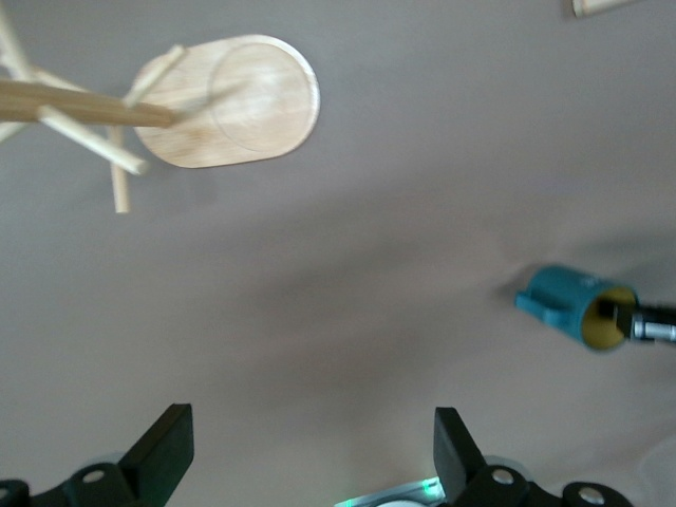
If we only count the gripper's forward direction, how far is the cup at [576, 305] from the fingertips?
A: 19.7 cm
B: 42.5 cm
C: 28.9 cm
C
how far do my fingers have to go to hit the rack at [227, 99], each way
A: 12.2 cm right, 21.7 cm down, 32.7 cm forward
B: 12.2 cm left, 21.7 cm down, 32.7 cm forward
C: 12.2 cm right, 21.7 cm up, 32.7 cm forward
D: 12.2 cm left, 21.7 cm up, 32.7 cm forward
D
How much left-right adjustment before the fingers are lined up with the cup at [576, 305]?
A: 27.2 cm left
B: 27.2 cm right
B
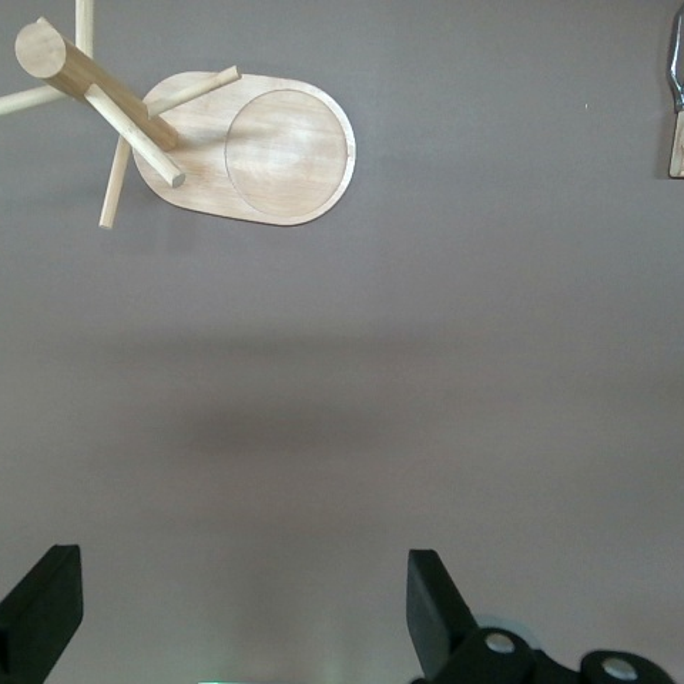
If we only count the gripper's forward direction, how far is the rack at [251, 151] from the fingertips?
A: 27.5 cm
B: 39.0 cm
B
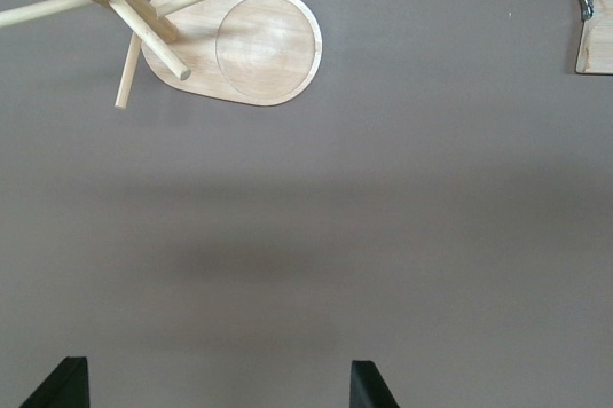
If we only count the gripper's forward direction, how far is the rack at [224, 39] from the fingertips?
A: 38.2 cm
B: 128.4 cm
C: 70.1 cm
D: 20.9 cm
A
